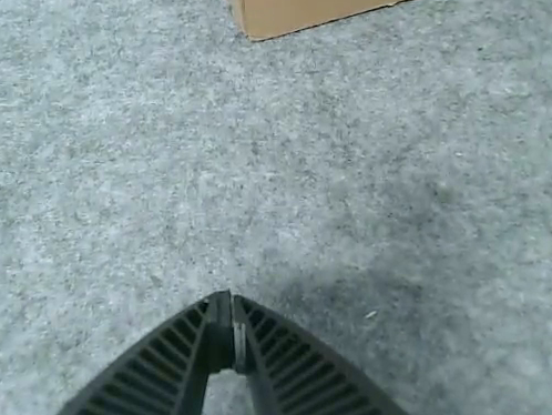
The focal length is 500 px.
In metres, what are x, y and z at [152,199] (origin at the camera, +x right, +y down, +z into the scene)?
(-0.047, -0.003, 0.191)

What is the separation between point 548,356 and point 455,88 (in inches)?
4.25

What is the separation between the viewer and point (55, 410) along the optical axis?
157 mm

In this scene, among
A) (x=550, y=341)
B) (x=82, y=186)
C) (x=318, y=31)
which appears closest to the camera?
(x=550, y=341)

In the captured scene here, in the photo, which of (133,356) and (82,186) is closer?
(133,356)

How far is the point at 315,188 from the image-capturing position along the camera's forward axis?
19.0 centimetres

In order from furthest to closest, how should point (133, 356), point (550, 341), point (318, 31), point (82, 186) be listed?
point (318, 31)
point (82, 186)
point (550, 341)
point (133, 356)

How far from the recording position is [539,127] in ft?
0.65

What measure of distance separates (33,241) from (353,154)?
0.12 metres

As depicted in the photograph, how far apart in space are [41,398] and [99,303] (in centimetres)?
3.5

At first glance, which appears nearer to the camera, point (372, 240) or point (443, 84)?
point (372, 240)

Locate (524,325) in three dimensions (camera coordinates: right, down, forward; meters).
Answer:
(0.081, 0.038, 0.165)

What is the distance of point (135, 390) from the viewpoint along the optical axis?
0.09 metres

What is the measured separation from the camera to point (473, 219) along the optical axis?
182mm

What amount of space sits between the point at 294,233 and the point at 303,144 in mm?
38

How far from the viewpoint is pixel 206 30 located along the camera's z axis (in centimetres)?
23.0

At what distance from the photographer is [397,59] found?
0.711 ft

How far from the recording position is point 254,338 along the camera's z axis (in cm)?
10.8

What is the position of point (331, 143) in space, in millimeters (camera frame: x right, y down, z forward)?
(22, -25, 199)

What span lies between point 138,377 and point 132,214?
103 millimetres

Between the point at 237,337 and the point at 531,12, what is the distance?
19.9cm

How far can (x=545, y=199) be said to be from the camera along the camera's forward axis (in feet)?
0.60

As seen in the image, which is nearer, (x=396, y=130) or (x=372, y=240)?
(x=372, y=240)
